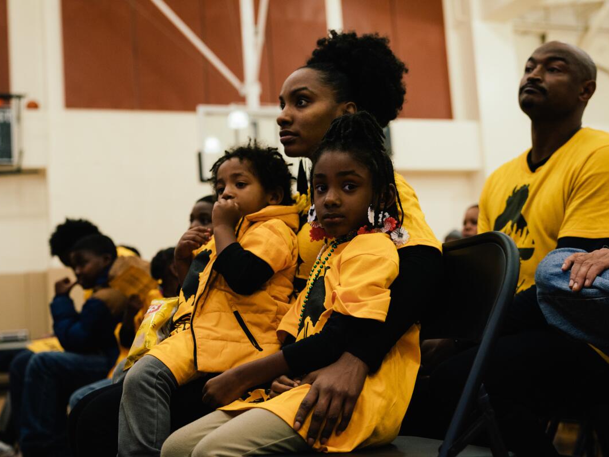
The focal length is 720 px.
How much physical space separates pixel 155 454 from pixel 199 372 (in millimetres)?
236

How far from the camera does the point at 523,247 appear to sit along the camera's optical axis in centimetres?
222

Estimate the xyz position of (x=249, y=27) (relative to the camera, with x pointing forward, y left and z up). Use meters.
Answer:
(8.96, 0.68, 2.50)

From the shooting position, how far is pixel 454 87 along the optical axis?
1159 centimetres

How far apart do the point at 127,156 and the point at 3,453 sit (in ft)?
18.7

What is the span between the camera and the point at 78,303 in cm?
945

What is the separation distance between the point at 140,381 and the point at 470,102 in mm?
10412

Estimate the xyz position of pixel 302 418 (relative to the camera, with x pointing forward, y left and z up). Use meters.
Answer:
(1.43, 0.00, -0.38)

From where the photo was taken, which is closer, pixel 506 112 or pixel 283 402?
pixel 283 402

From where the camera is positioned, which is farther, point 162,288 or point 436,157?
point 436,157

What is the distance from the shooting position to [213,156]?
8.47 metres

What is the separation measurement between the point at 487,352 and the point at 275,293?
0.72m

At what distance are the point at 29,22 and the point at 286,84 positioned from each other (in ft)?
29.3

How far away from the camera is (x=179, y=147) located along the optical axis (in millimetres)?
10225

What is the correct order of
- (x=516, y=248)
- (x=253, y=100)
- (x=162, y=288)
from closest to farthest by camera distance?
(x=516, y=248) < (x=162, y=288) < (x=253, y=100)

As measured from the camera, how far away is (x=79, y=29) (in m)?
9.98

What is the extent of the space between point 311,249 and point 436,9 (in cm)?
1059

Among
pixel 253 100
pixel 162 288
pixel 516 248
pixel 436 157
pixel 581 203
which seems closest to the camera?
pixel 516 248

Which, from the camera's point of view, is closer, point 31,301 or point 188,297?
point 188,297

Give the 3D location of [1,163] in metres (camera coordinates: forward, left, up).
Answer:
(9.55, 4.01, 0.86)

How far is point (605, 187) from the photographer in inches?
80.8

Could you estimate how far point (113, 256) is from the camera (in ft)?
13.6

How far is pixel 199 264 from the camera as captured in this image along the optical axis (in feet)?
7.12
